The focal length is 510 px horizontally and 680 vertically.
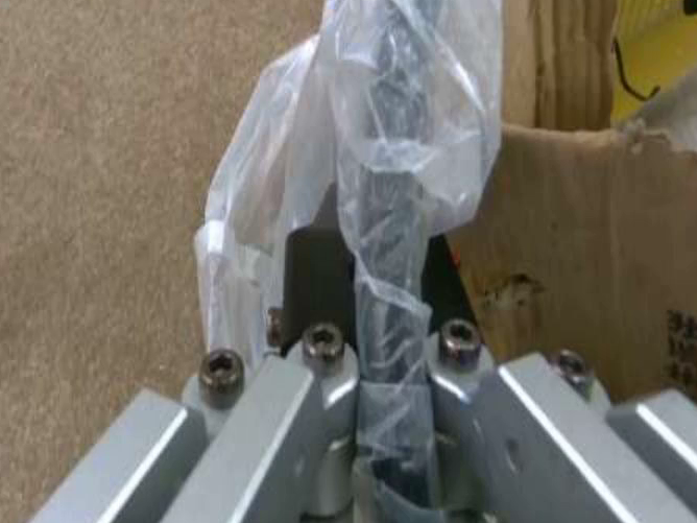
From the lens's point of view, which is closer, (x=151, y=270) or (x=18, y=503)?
(x=18, y=503)

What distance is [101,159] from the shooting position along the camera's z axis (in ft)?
1.197

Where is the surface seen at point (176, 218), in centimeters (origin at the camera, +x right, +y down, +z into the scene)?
(-12.7, -2.4, 36.8)

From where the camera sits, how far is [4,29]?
370mm

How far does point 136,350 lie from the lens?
0.339 metres

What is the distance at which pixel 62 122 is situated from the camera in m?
0.364

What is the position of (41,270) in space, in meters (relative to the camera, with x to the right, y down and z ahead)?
(-0.212, 0.005, 0.335)

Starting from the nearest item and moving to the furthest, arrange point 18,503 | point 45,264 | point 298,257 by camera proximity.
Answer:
point 298,257, point 18,503, point 45,264

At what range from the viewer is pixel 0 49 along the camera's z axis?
0.365m

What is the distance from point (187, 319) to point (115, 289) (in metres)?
0.053

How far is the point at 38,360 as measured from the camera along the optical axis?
322mm

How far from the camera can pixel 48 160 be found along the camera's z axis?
1.164 feet

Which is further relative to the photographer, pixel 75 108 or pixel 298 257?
pixel 75 108

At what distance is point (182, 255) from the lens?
363mm

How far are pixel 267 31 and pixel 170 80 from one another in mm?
90

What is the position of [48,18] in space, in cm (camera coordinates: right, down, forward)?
(-24.0, -14.6, 38.1)

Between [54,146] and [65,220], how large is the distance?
0.152 ft

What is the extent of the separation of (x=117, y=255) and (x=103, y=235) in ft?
0.050

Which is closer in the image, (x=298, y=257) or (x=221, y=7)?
(x=298, y=257)

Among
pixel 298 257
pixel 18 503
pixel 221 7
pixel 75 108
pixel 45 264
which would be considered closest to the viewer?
pixel 298 257

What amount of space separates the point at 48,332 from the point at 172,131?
0.141m

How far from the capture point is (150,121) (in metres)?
0.381

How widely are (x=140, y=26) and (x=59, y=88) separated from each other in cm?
7.4
